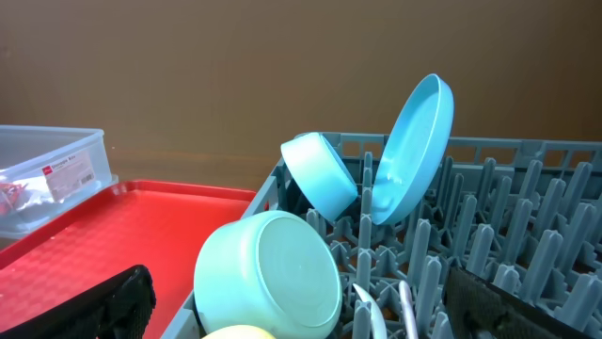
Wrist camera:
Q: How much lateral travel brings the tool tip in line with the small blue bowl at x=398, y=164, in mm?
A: Right: 138 mm
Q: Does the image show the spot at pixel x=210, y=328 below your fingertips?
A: Yes
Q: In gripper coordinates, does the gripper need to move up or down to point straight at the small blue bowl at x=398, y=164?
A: Down
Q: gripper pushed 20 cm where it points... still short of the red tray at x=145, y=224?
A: Yes
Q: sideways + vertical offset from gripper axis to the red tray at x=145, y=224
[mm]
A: Left: 226 mm and down: 188 mm
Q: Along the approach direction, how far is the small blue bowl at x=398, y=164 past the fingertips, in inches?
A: Roughly 12.7 in
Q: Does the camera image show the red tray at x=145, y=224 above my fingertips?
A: Yes
